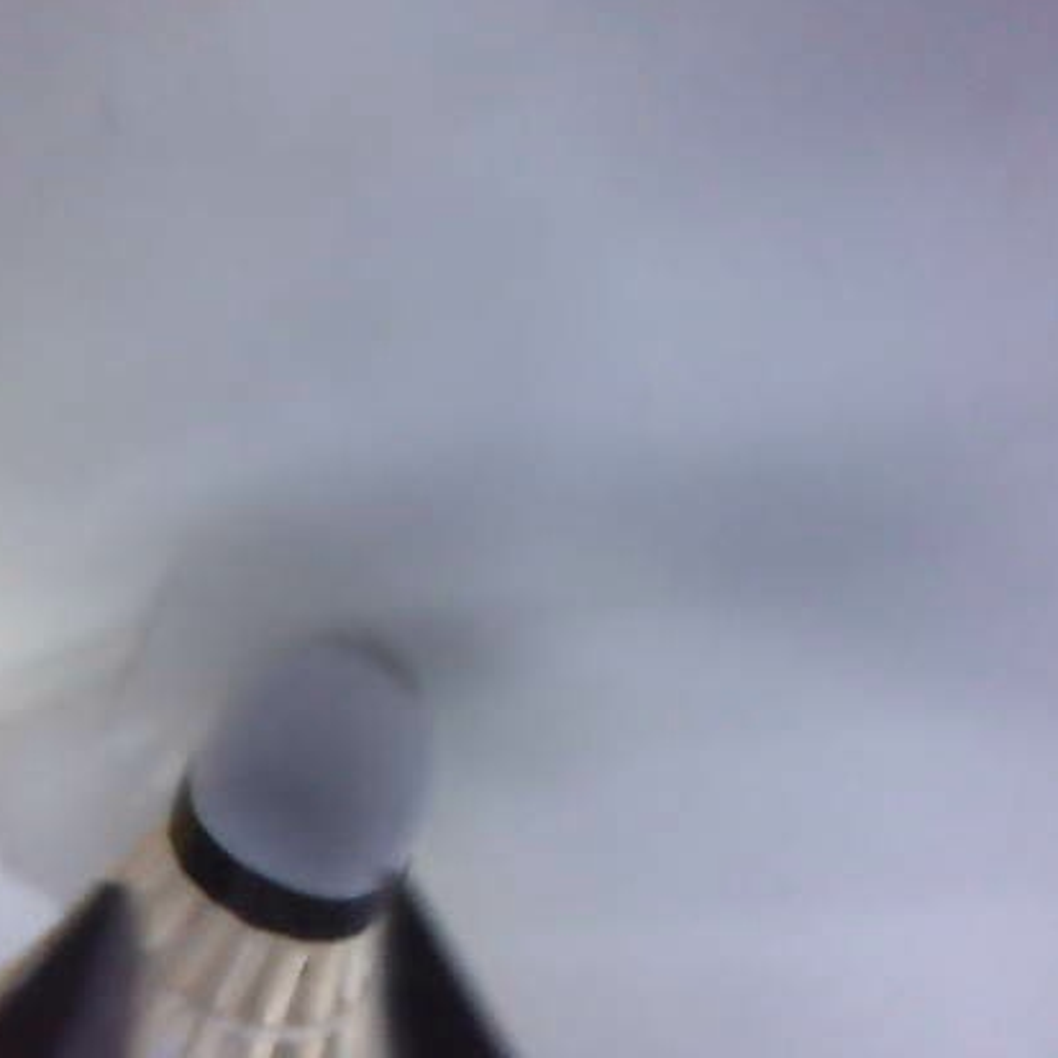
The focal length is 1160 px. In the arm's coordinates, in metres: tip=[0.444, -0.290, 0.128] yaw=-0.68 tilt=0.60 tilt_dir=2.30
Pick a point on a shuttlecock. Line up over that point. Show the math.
Shuttlecock: at (313, 723)
Going straight down, the gripper lands at: (500, 673)
Gap right in the image: about -0.023 m
Gap up in the image: about -0.013 m
Image right, in the arm's axes = (cos(yaw), sin(yaw)) = (cos(-0.68), sin(-0.68)) = (0.778, -0.629)
Image up, in the arm's axes = (-sin(yaw), cos(yaw)) = (0.629, 0.778)
Move = gap right * image right + gap up * image up = -0.023 * (0.778, -0.629) + (-0.013) * (0.629, 0.778) = (-0.026, 0.004) m
Goal = tip + move = (0.444, -0.290) + (-0.026, 0.004) = (0.418, -0.286) m
Distance to move = sqrt((-0.026)^2 + 0.004^2) = 0.026 m
Already lined up (within 0.02 m)? 0.026 >= 0.02, so no
